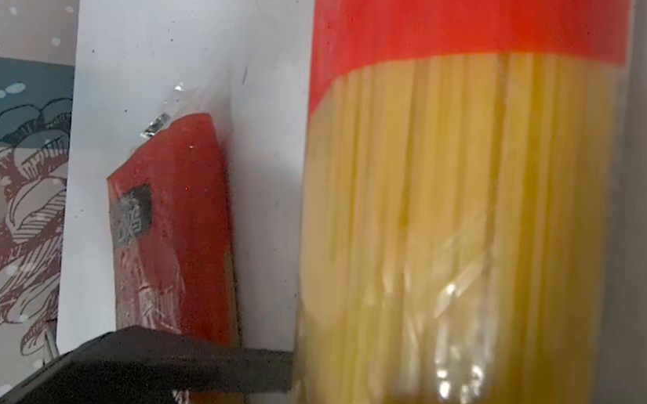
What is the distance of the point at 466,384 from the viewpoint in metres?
0.081

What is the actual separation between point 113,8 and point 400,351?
1.432 feet

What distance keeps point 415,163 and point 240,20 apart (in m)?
0.168

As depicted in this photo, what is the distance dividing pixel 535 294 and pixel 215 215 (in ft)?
0.578

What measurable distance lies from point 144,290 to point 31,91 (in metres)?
0.489

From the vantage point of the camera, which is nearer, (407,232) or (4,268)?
(407,232)

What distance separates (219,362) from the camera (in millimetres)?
168

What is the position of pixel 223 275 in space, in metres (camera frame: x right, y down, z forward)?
(-0.035, 0.026, 0.232)

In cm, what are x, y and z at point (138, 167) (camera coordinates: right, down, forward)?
(-7.5, -1.6, 26.2)

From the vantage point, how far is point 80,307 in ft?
1.810

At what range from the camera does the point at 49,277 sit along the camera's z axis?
0.713m

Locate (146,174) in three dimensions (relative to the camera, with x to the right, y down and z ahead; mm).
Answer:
(-70, -13, 255)

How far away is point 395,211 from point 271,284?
125 millimetres

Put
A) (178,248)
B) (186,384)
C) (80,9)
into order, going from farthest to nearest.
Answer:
(80,9)
(178,248)
(186,384)

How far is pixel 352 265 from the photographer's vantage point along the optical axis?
0.328ft

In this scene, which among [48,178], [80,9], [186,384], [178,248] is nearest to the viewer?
[186,384]

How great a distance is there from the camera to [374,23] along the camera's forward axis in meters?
0.094

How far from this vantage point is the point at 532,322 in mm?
75

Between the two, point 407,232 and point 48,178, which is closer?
point 407,232

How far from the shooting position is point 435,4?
82mm

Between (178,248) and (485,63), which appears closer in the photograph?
(485,63)

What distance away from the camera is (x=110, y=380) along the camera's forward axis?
0.594 feet
